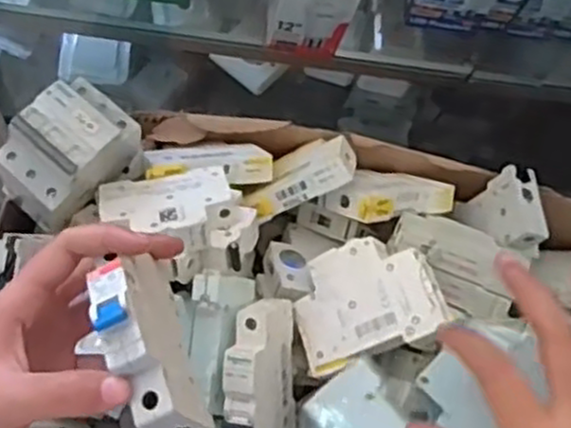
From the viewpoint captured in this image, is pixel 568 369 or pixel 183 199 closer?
pixel 568 369

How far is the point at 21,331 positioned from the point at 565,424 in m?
0.23

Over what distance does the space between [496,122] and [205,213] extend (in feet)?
2.47

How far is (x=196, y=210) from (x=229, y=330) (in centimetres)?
7.0

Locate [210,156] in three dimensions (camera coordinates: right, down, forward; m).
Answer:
(-0.051, -0.039, 0.502)

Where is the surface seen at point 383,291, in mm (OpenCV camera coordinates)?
(53, 43, 450)

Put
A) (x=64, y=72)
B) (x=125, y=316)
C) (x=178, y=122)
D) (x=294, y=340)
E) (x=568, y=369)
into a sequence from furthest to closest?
1. (x=64, y=72)
2. (x=178, y=122)
3. (x=294, y=340)
4. (x=568, y=369)
5. (x=125, y=316)

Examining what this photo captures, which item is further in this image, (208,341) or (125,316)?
(208,341)

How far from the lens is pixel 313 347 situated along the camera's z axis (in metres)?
0.46

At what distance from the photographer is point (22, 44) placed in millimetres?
816

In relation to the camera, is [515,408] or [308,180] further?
[308,180]

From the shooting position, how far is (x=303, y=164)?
499mm

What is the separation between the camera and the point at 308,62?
25.80 inches

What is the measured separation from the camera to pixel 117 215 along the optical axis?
0.44 metres

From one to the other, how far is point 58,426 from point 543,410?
253 millimetres

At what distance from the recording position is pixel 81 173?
43.0 centimetres

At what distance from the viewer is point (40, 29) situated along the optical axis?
2.665ft

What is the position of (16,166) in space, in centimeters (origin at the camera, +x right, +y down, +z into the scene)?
(-16.6, -2.9, 44.0)

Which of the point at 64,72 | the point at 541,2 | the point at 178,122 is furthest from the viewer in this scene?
the point at 64,72

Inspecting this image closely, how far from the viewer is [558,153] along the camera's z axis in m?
1.13

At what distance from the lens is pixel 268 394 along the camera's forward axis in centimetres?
42.8

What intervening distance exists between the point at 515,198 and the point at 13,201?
33.1 cm

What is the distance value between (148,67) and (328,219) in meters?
0.56
